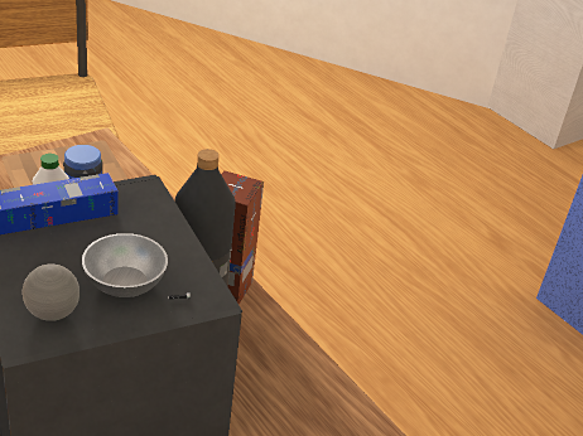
Comparing the box seen at (44,204) and the ball seen at (51,292), the smaller distance from the camera belongs to the ball.
Between the spot at pixel (71,134) and the spot at pixel (20,390), the one lying at greater depth is the spot at pixel (71,134).
Between the spot at pixel (314,337) and the spot at pixel (205,422), the lens is nearest to the spot at pixel (205,422).
The distance from the camera to the bowl seen at (124,263) is 116.6 cm.
Measured from the camera, the spot at pixel (68,403) is 108.5 cm away.
The depth of the spot at pixel (173,405) is 117.1 cm.
The distance separating the ball seen at (51,292) and the box seen at (44,204) is roughly 19.7 cm.
